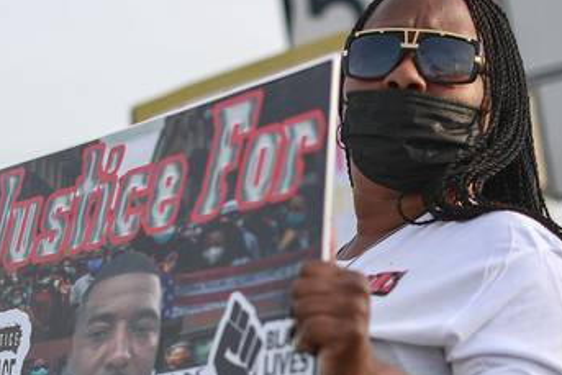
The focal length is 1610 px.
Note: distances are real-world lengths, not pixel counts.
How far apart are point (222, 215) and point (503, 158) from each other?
397 mm

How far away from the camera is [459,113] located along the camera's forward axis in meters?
2.03

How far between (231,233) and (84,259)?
323mm

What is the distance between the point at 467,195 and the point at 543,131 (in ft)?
12.0

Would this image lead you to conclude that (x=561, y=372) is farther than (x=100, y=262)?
No

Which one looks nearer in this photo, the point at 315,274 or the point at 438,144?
the point at 315,274

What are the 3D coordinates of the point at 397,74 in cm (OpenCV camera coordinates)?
(15, -14, 203)

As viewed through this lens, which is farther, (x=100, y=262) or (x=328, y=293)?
(x=100, y=262)

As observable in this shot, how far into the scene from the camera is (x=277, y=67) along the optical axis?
379 cm

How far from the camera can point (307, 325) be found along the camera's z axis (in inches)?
64.4

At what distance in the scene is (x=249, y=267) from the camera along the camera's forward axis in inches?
71.6

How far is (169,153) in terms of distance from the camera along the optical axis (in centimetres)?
205

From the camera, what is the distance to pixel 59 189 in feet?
7.31

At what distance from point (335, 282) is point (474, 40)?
1.87ft

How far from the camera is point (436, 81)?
2032mm

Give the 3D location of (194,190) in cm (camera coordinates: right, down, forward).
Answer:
(-11, 0, 198)

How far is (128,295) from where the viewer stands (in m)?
2.01

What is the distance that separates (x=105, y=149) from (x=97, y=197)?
0.07 metres

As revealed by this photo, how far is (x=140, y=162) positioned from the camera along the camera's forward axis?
2093 mm

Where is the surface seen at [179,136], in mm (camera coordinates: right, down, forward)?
(-127, -64, 2049)

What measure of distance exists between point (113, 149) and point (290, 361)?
0.55 meters
